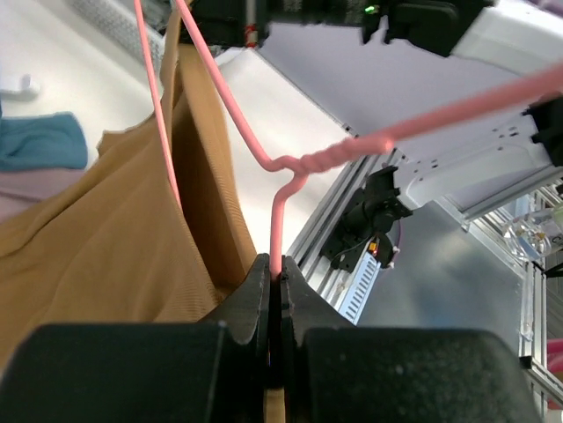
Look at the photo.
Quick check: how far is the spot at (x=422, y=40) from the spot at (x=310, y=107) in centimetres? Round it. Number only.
49
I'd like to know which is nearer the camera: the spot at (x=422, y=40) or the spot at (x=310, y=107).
spot at (x=422, y=40)
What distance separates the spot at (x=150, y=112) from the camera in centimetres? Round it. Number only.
59
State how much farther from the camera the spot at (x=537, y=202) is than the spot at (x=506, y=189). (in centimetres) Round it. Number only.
29
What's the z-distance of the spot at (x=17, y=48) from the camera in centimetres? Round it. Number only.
53
